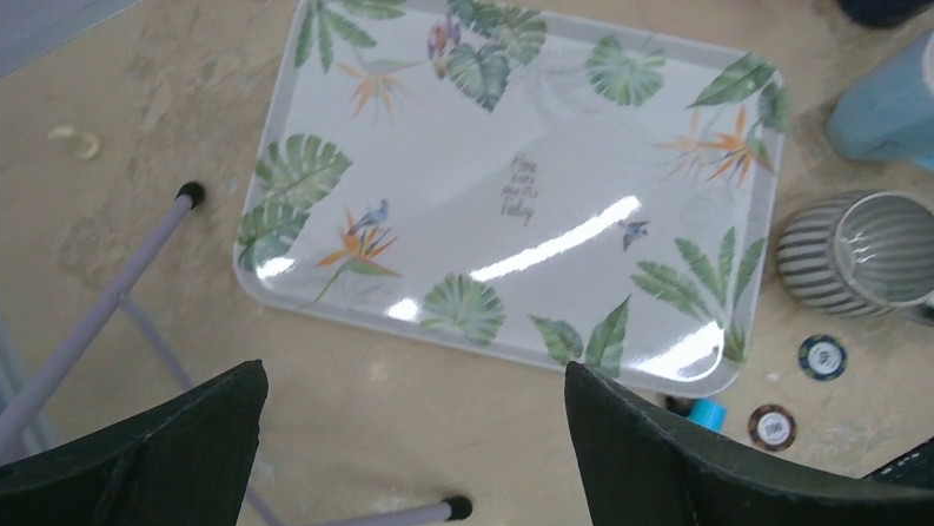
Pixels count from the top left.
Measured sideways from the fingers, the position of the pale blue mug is 34.8 cm to the right.
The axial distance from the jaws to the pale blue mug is 27.0 cm.
